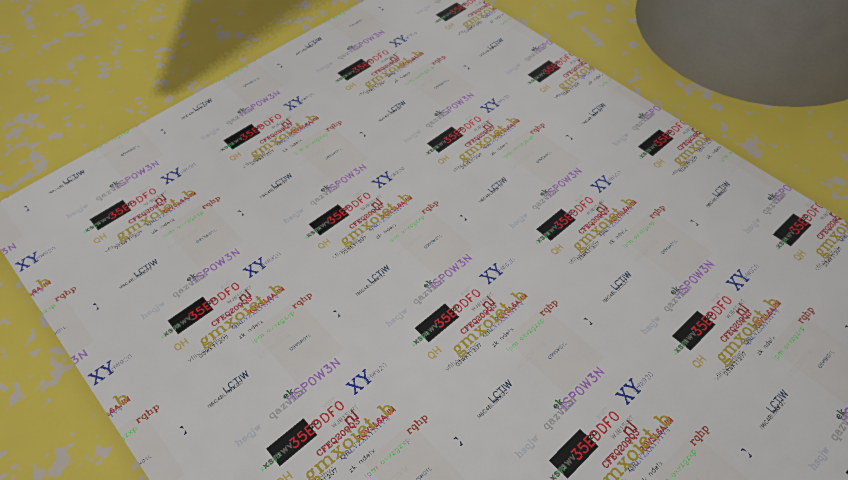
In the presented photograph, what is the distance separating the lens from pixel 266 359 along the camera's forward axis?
0.20m

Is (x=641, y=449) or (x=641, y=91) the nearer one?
(x=641, y=449)

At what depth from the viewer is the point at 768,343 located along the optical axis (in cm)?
19.5

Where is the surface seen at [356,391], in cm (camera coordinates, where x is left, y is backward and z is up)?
(1.9, -19.0, -4.3)

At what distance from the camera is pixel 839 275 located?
8.15 inches

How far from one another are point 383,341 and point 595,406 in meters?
0.06

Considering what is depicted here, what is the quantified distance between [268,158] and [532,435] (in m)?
0.13

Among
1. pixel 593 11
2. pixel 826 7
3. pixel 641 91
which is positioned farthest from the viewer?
pixel 593 11

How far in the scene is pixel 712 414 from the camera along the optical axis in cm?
18.3

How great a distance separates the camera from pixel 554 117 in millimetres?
251

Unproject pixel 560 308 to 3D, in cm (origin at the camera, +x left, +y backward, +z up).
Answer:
(-4.1, -20.4, -2.1)

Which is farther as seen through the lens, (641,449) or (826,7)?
(826,7)

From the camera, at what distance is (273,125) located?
0.25m

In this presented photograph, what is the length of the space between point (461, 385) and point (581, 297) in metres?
0.05

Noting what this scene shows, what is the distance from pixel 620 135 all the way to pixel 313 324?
0.424 feet

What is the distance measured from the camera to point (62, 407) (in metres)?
0.19

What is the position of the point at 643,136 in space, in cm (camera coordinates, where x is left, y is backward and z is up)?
(-8.0, -24.4, 3.8)

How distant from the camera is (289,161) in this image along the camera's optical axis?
0.24 m

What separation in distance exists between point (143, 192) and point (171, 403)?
82mm

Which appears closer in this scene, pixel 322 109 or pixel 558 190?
pixel 558 190

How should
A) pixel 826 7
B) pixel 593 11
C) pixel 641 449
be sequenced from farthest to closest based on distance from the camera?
pixel 593 11 > pixel 826 7 > pixel 641 449

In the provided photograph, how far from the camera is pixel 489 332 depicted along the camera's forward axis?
200mm

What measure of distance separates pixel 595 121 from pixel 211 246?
0.472ft
